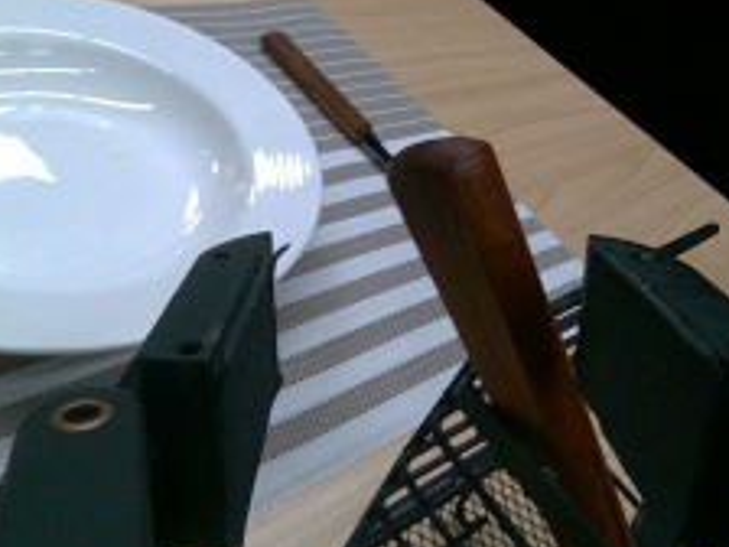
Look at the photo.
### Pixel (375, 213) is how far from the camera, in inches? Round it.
Along the camera's viewing axis, pixel (375, 213) is 14 inches out.

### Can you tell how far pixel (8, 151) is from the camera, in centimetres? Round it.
Pixel (8, 151) sits 30 centimetres from the camera.

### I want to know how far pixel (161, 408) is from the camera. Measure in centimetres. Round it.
Pixel (161, 408) appears at a camera distance of 7 centimetres.

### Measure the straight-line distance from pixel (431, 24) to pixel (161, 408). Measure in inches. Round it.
The real-world distance between pixel (431, 24) and pixel (161, 408) is approximately 20 inches.

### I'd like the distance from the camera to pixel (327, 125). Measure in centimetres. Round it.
Measured from the camera, pixel (327, 125) is 40 centimetres away.

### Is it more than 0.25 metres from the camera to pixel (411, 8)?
yes

